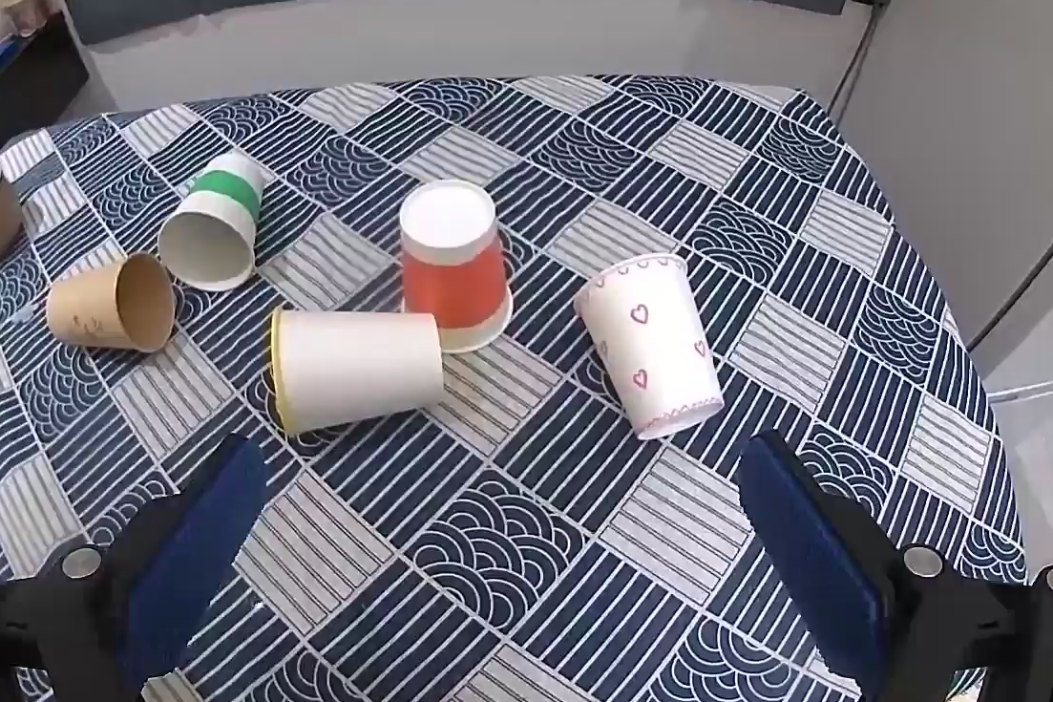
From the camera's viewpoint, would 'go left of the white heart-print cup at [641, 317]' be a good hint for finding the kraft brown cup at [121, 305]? yes
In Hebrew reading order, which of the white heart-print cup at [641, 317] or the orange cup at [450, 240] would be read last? the orange cup
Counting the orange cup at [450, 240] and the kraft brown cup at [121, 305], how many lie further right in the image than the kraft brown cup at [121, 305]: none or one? one
